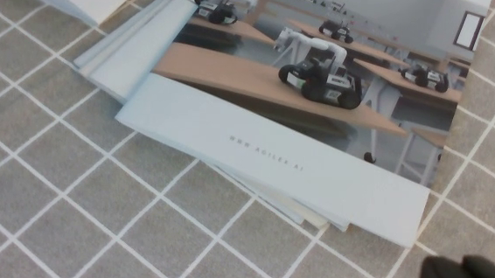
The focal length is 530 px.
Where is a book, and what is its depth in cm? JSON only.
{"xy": [305, 67], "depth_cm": 38.7}
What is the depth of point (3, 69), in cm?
38.9
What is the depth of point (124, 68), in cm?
38.1
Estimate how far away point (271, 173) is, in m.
0.342
